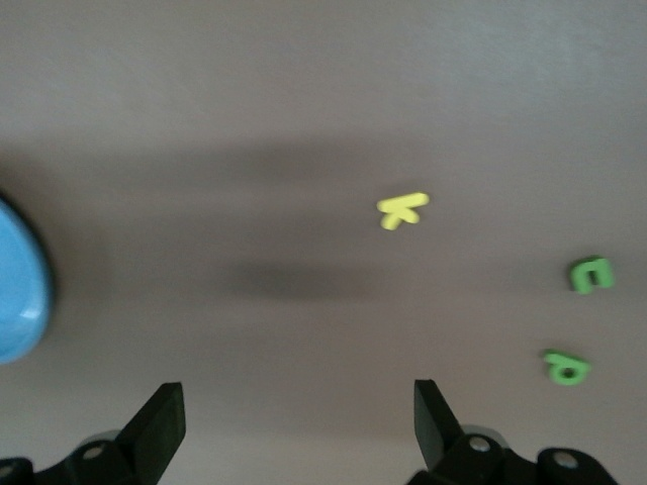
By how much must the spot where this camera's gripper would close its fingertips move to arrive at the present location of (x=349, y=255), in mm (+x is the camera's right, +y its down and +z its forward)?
(29, -51, 145)

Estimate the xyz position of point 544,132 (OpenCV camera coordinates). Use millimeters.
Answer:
(146, -74, 259)

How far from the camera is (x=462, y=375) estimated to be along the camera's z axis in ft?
1.078

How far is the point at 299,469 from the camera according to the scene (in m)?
0.395

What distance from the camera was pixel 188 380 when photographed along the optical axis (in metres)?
0.379

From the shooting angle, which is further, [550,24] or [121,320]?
[121,320]

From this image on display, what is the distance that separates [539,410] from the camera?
328mm

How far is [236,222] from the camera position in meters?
0.315

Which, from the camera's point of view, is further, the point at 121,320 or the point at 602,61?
the point at 121,320

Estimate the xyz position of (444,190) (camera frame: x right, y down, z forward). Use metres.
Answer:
(0.085, -0.039, 0.281)

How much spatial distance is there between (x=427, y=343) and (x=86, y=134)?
324mm

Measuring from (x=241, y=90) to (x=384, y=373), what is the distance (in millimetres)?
257

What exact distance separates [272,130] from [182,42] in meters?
0.088

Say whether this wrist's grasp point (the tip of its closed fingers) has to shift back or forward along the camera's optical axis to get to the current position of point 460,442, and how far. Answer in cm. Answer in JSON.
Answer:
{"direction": "back", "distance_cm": 5.9}

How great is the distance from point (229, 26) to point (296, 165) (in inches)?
4.11

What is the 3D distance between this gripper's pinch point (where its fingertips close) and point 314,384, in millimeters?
204

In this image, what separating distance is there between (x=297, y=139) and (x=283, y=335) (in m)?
0.168

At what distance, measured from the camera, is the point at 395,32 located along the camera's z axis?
253 mm

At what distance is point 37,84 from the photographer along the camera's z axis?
0.996 ft

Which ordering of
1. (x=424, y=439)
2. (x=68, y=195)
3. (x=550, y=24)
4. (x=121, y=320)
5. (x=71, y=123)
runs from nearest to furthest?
(x=424, y=439)
(x=550, y=24)
(x=71, y=123)
(x=68, y=195)
(x=121, y=320)

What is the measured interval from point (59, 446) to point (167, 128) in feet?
1.298

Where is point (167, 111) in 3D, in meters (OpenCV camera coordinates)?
(-0.120, -0.100, 0.294)

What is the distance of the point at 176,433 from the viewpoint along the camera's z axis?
0.461 feet

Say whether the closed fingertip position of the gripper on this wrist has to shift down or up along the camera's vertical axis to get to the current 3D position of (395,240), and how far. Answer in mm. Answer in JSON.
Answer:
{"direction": "up", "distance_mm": 62}

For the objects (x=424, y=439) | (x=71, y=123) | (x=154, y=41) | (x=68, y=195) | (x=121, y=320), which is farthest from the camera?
(x=121, y=320)

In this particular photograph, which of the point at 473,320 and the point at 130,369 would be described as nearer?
the point at 473,320

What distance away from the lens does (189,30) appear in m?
0.273
